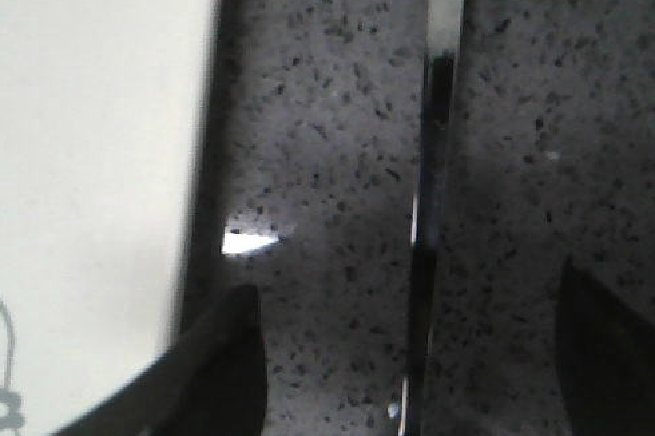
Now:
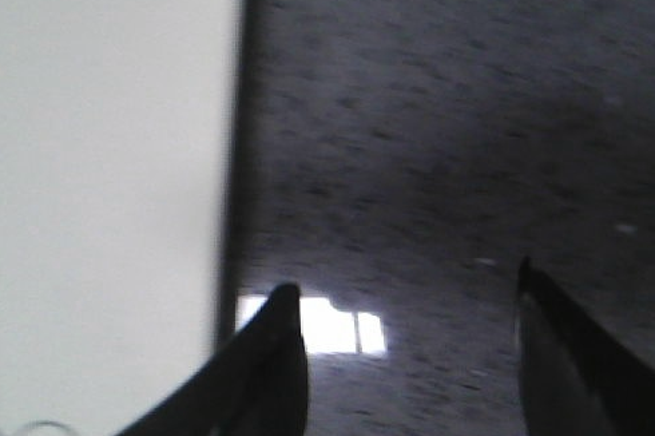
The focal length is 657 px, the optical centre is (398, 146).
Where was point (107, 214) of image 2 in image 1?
[53, 18]
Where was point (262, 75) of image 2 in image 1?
out of view
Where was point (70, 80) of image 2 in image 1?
out of view
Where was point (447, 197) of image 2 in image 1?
[503, 58]
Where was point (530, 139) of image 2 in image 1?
out of view
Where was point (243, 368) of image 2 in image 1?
on the gripper
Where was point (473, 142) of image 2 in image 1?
out of view
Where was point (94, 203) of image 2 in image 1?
[37, 1]
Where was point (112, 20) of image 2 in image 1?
out of view
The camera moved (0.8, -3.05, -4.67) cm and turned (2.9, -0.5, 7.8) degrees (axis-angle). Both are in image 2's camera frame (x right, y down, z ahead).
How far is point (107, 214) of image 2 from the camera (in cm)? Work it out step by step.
Match in image 1: (53, 18)
Lens distortion: small
With the camera's turn undone = (53, 18) rotated by (-2.9, 0.5, -7.8) degrees = (51, 100)
Shift in y = 100 - 214 = -114 px
Pixels from centre = 100 - 146 = -46 px
Depth = (focal length × move down - pixels from centre × move ahead) / shift = (657 × (-3.05) - (-46) × (-4.67)) / (-114) = (-2003.85 - 214.82) / (-114) = -2218.67 / (-114) = 19.5 cm
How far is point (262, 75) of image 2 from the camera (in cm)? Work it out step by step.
Match in image 1: out of view, so can't triangulate
Depth by eye ≈ 19.6 cm
